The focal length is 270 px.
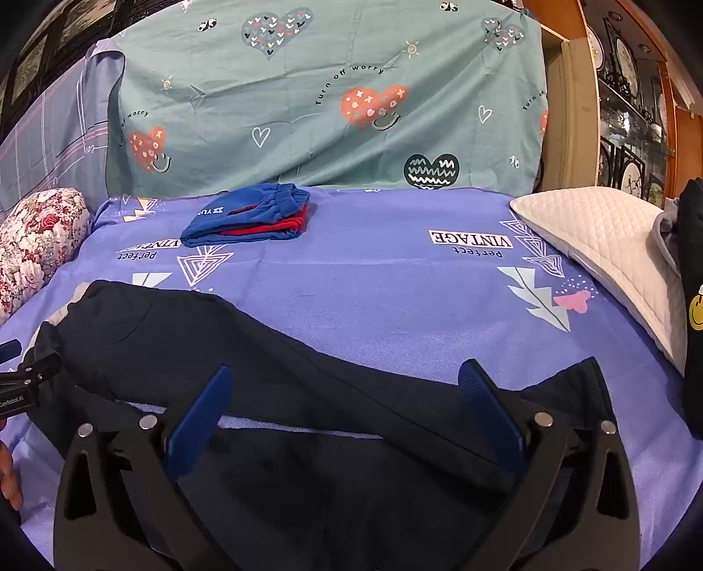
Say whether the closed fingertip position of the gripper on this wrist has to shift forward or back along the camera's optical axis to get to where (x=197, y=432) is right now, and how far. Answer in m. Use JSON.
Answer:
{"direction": "back", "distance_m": 0.054}

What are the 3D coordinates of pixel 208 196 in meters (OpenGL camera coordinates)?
(-0.351, 0.229, -0.589)

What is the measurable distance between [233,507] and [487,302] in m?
0.34

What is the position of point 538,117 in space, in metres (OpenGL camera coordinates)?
(0.530, 0.477, -0.502)

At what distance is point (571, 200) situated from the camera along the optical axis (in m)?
0.39

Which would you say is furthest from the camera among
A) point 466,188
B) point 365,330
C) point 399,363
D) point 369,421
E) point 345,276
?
point 466,188

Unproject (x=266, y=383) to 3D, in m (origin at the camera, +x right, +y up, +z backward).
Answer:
(-0.064, -0.075, -0.198)

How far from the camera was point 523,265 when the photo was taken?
402 mm

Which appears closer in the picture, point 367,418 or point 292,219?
point 367,418

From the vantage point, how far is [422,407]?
0.532 feet

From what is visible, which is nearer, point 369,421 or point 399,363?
point 369,421

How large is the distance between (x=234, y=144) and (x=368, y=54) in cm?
38.1

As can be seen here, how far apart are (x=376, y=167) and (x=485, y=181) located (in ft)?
0.98

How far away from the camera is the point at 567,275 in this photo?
0.37 metres

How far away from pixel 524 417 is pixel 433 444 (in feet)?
0.30

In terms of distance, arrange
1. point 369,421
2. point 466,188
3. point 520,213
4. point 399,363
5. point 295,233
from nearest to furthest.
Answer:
point 369,421, point 399,363, point 295,233, point 520,213, point 466,188

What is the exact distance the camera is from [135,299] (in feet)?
0.97

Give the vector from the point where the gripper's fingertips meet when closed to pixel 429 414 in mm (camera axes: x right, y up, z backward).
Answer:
(52, -46, -28)

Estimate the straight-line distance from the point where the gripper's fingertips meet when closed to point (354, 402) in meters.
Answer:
0.06

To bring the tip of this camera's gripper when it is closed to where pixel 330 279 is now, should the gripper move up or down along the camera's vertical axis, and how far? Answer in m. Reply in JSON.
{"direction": "up", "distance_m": 0.047}

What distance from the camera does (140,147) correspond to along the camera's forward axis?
1.645 feet

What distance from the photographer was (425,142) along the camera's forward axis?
576 mm

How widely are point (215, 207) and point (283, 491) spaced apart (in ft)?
1.56

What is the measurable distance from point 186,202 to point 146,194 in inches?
7.51

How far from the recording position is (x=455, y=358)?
0.787 feet

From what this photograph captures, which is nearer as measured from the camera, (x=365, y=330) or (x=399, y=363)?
(x=399, y=363)

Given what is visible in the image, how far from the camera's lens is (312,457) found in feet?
0.48
